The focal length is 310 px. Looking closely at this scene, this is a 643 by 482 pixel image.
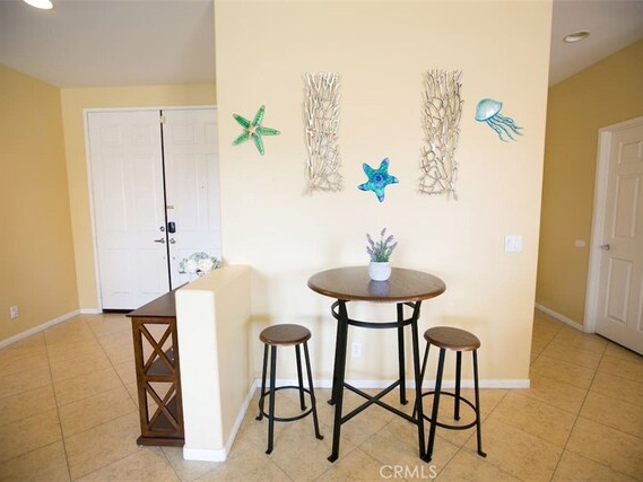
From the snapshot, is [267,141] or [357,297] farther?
[267,141]

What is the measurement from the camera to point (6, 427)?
1.96 m

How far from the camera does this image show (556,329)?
3.47m

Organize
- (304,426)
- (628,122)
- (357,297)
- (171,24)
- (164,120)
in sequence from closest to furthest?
1. (357,297)
2. (304,426)
3. (171,24)
4. (628,122)
5. (164,120)

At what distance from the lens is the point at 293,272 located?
7.61 ft

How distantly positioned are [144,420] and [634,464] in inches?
106

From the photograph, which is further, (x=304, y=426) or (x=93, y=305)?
(x=93, y=305)

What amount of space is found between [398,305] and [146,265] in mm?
3259

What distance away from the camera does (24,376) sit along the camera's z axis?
2.55 metres

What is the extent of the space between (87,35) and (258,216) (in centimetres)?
212

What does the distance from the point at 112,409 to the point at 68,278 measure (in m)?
2.41

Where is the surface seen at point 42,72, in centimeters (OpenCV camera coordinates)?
(-290, -175, 322)

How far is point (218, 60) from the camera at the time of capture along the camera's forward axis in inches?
85.5

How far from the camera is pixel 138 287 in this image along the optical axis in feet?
12.8

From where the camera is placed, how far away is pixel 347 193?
226 cm

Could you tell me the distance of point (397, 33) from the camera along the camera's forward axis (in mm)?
2143

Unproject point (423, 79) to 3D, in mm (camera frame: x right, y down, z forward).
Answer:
(700, -1116, 2168)

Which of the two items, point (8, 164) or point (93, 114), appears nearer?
point (8, 164)

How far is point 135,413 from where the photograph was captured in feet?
6.91

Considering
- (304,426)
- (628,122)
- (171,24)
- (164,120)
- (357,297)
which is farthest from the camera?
(164,120)

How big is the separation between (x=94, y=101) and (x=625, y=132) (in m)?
5.61

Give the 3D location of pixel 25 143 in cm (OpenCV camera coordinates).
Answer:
(-312, -102, 327)

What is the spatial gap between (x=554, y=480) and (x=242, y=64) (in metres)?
3.03
